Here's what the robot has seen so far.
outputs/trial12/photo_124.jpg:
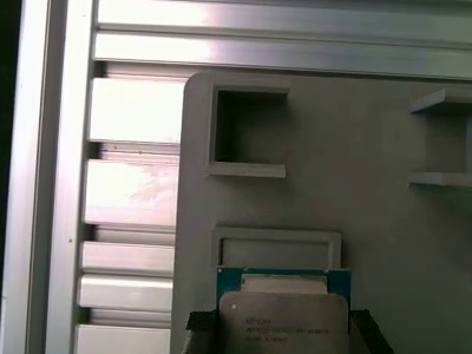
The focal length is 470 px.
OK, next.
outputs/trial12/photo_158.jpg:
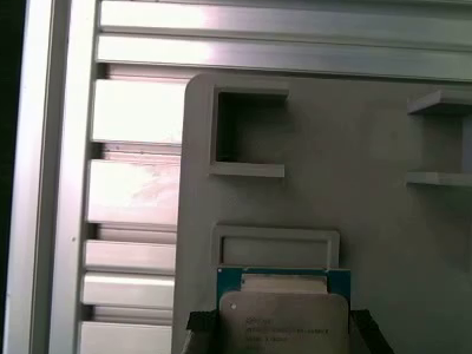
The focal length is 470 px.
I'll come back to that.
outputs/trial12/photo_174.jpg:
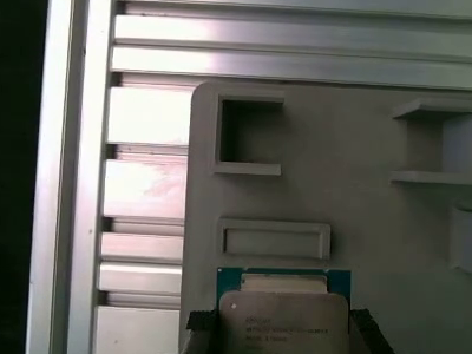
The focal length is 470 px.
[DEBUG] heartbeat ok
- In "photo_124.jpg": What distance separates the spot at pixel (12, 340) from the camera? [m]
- Depth: 0.233 meters.
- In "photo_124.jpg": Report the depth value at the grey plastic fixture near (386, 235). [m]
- 0.219 meters, roughly.
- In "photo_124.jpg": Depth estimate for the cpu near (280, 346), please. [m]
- 0.153 meters or so.
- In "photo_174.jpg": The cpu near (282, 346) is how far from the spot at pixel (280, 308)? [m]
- Best guess: 0.012 meters.
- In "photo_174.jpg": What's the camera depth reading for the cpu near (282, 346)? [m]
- Approximately 0.154 meters.
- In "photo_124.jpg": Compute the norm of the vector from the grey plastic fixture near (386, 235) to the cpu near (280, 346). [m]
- ~0.091 meters
